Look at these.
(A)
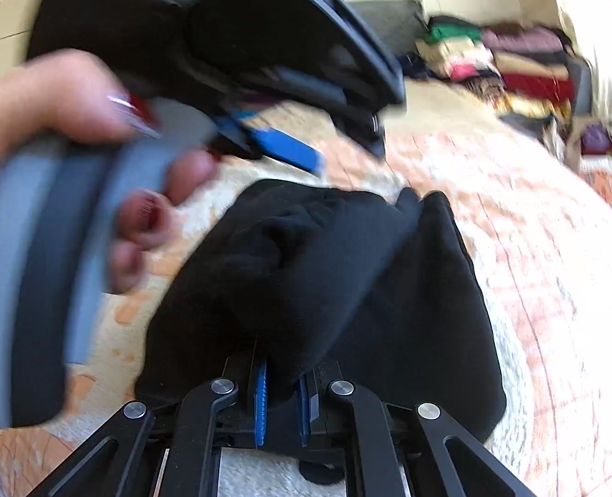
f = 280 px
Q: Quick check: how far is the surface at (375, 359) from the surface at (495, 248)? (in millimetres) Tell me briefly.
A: That's roughly 189mm.
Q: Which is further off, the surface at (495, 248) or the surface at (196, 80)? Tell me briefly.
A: The surface at (495, 248), by depth.
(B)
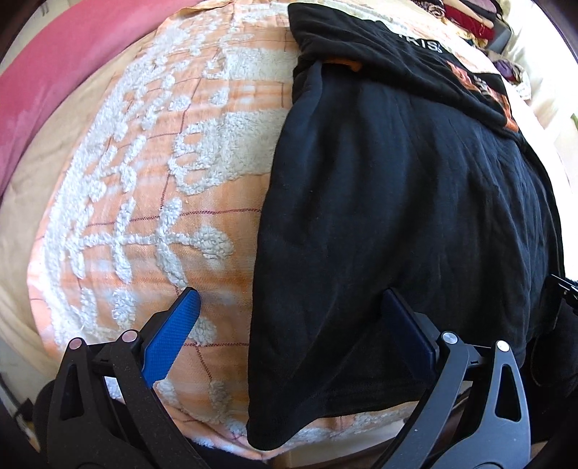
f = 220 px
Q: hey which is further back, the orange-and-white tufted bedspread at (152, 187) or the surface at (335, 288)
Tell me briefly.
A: That's the orange-and-white tufted bedspread at (152, 187).
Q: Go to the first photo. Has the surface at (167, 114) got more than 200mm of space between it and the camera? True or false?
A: false
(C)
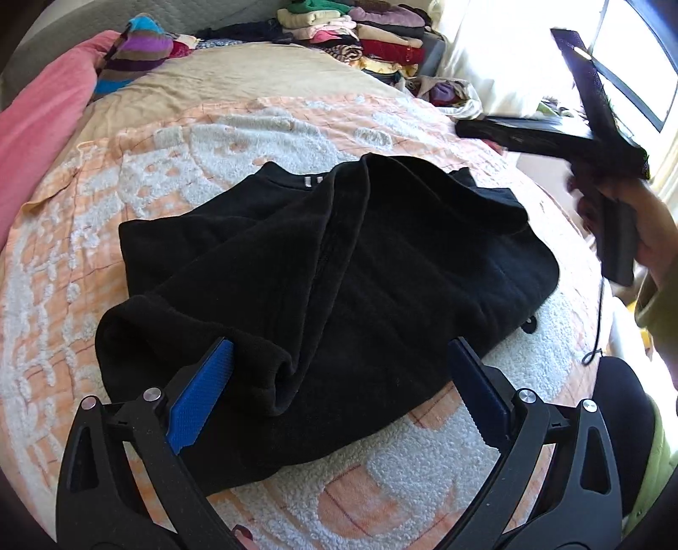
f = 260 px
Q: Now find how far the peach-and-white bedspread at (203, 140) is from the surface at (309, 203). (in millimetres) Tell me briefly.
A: Around 233mm.
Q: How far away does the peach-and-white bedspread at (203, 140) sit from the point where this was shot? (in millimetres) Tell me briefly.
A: Depth: 286mm.
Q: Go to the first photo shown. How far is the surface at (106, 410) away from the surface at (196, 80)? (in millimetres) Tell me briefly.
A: Estimated: 259mm.
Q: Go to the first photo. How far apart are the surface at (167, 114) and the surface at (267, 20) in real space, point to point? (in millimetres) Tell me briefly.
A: About 44mm.
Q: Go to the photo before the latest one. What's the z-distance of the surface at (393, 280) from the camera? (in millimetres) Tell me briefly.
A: Around 98mm.
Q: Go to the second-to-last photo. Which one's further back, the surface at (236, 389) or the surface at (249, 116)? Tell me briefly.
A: The surface at (249, 116), I'd say.
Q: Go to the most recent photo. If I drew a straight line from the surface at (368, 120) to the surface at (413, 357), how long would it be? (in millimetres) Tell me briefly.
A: approx 435mm
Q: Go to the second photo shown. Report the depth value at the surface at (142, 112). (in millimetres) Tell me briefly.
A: It's roughly 151mm from the lens.
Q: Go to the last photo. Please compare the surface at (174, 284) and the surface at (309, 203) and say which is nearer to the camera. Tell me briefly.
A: The surface at (174, 284) is nearer.
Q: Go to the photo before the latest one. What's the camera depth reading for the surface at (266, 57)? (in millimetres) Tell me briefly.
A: 177mm or so.
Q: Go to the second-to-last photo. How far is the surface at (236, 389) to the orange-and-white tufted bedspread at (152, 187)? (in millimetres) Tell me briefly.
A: I get 132mm.
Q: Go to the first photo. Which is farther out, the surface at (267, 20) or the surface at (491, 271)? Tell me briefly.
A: It's the surface at (491, 271).
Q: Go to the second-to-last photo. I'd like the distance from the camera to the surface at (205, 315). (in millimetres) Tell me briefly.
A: Its depth is about 104mm.
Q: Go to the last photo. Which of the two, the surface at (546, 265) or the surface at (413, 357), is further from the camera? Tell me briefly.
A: Probably the surface at (546, 265).
